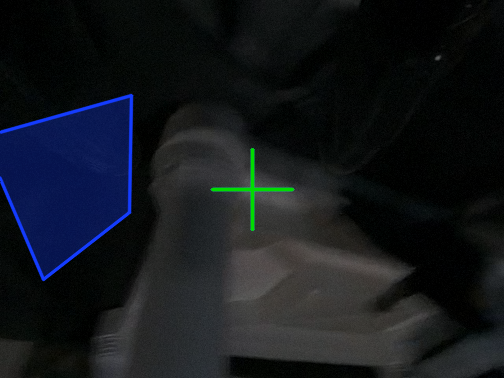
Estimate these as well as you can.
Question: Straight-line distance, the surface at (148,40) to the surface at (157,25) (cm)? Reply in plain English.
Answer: About 1.0 cm apart.

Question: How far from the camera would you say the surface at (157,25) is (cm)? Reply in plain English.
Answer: That's 16.8 cm.

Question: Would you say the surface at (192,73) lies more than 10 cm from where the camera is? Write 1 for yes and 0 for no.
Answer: 1

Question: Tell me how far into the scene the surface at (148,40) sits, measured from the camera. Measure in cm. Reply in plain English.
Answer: Roughly 17.3 cm.

